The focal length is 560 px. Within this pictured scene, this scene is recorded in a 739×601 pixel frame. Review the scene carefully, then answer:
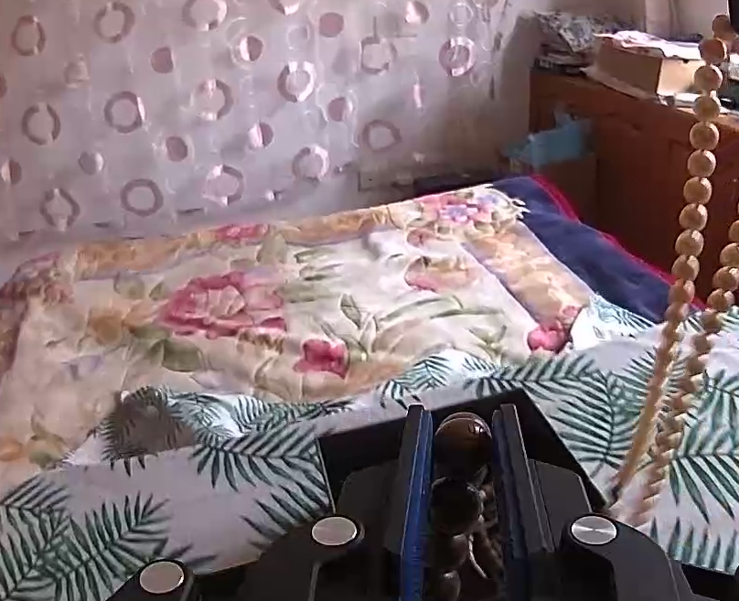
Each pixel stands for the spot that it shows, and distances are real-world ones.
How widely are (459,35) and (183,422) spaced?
1.830 meters

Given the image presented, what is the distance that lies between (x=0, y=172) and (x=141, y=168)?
0.581 metres

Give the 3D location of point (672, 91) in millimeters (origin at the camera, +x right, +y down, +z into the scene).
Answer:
(963, -686, 1540)

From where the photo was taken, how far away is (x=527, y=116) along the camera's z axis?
7.326 ft

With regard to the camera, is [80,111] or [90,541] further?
[80,111]

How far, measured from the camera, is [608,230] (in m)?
1.892

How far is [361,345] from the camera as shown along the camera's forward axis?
38.35 inches

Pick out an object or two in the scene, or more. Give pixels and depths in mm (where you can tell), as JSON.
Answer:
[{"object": "floral quilt", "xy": [300, 291], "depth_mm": 1168}, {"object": "pale string", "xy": [692, 217]}]

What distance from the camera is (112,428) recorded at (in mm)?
809

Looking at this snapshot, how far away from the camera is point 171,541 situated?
32.0 centimetres

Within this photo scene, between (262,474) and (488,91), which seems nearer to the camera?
(262,474)

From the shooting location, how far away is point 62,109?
1727 mm

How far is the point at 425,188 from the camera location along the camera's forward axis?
221.4cm

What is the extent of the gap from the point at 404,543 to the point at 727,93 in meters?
1.984

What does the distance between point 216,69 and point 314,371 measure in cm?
139.4

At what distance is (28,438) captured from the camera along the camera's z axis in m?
0.738

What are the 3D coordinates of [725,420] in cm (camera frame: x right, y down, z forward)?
(26.1, 9.3, 35.1)

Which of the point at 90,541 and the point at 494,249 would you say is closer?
the point at 90,541
